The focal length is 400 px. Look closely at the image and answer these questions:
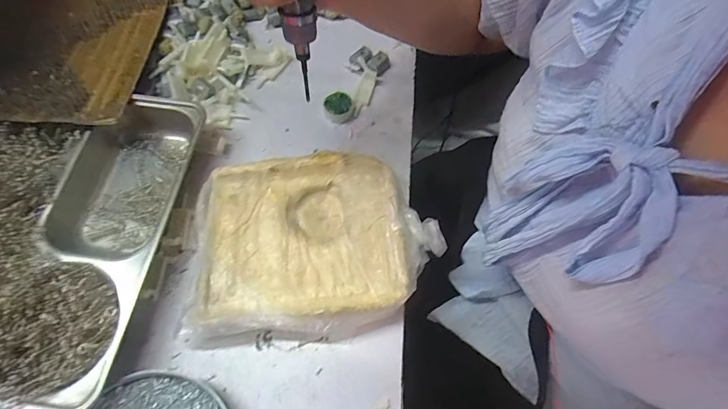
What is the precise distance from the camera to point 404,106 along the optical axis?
0.47 m

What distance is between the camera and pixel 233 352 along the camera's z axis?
0.34 meters

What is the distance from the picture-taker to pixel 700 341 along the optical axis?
203 millimetres

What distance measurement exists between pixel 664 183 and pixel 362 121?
305 millimetres

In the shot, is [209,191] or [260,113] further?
[260,113]

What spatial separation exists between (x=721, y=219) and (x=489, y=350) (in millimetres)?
279

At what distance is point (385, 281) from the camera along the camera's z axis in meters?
0.35

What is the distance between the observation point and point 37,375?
29.3cm

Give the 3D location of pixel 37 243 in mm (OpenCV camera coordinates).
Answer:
(-274, 33, 333)

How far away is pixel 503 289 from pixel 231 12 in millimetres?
461

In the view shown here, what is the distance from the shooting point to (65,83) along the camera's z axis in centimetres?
39.9

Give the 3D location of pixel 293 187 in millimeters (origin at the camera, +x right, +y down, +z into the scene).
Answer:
(-68, -16, 383)

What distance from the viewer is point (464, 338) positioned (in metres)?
0.43

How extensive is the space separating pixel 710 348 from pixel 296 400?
0.920ft

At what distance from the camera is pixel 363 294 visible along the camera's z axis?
34.3 cm

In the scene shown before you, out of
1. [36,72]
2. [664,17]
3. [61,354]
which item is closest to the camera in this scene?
[664,17]

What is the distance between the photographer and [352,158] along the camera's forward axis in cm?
38.8

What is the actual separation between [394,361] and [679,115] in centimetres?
26.7

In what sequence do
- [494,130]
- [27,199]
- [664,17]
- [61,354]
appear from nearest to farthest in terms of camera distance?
[664,17] < [61,354] < [27,199] < [494,130]

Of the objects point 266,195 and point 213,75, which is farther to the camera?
point 213,75

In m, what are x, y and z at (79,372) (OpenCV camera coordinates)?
(-0.212, 0.126, 0.296)

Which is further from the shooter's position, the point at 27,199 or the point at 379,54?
the point at 379,54

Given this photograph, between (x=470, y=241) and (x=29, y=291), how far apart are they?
0.40m
